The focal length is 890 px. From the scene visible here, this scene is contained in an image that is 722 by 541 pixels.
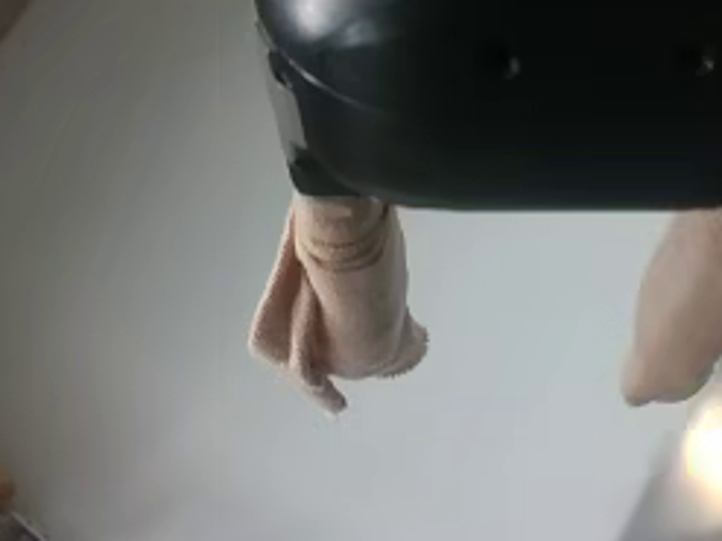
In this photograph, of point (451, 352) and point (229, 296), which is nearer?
point (451, 352)

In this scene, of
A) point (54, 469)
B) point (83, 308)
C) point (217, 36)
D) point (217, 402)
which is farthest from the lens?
point (217, 36)

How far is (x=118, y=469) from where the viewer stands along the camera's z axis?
1326mm

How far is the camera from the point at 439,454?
1.07m

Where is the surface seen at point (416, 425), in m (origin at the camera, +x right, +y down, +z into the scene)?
(0.069, 0.195, 1.110)

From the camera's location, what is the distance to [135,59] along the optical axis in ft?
5.94

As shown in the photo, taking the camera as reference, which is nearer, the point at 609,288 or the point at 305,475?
the point at 609,288

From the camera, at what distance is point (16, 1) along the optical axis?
2165mm

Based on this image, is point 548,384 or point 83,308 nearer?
point 548,384

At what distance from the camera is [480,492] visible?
1.03 meters

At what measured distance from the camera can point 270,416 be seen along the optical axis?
1.23 meters

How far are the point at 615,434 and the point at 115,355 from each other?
809 mm

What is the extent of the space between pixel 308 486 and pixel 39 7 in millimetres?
1464

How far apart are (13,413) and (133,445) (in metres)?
0.28

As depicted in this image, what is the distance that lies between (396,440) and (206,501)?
0.29 m

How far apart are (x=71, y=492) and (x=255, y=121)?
0.65 meters

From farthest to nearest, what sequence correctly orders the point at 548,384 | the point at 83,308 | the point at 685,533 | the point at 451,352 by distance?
the point at 83,308
the point at 451,352
the point at 548,384
the point at 685,533

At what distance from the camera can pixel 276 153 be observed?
57.64 inches

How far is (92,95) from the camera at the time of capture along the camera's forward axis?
1837 millimetres

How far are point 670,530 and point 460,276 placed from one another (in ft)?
3.17

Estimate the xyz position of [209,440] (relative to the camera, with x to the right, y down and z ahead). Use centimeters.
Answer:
(-20.9, 23.6, 126.5)

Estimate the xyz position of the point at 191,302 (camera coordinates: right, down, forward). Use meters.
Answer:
(-0.257, 0.050, 1.405)

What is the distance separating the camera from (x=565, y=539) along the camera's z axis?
37.65 inches
